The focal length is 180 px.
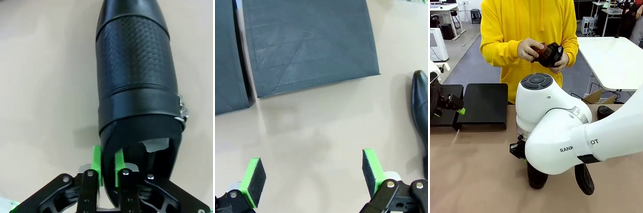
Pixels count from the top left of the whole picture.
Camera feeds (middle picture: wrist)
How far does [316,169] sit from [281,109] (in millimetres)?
132

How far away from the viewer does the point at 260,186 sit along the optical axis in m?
0.12

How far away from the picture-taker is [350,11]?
28.1 cm

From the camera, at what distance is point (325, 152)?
1.111 ft

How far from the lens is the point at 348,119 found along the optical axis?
0.35m

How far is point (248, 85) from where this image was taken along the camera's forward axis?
10.93 inches

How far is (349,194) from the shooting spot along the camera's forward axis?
340mm

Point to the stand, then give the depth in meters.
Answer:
(306,34), 0.269 meters

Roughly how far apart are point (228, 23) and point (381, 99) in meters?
0.32

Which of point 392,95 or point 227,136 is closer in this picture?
point 227,136

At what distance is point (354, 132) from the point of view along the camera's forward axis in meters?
0.35

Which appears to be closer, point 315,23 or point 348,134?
point 315,23

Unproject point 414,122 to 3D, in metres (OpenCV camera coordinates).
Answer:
(0.213, 0.037, 0.378)

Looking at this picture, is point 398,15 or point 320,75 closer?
point 320,75

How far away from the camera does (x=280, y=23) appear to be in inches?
10.06

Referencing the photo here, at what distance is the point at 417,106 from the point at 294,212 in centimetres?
33.7

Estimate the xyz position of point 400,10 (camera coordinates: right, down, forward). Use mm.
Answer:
(219, -261, 416)

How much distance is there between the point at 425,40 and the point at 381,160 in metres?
0.34
